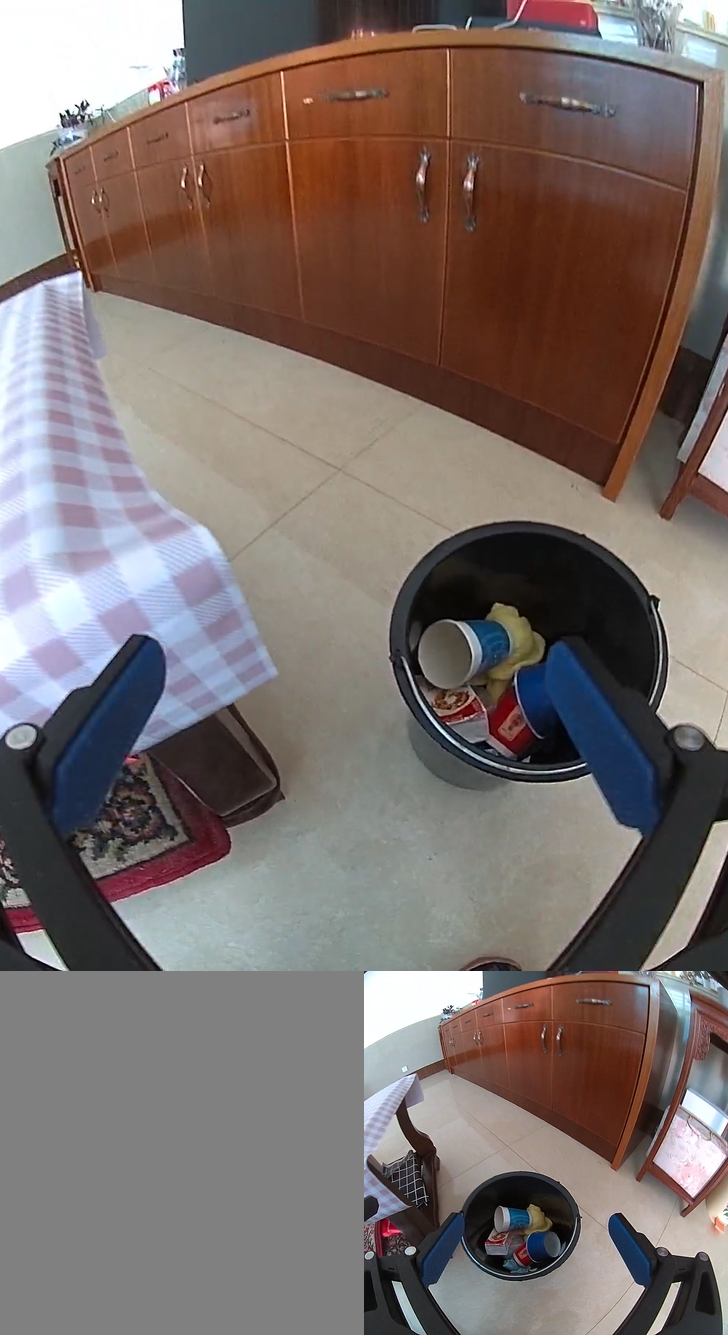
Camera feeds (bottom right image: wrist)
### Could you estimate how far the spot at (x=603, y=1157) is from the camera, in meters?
Roughly 0.772 meters from the viewpoint.

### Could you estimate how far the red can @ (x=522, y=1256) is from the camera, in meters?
Roughly 0.376 meters from the viewpoint.

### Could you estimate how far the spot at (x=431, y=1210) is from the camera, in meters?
Roughly 0.457 meters from the viewpoint.

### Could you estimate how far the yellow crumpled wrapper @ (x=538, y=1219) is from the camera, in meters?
Roughly 0.437 meters from the viewpoint.

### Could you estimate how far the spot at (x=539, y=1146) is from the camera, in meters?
Roughly 0.833 meters from the viewpoint.

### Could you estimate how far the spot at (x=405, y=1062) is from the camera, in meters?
Roughly 1.657 meters from the viewpoint.

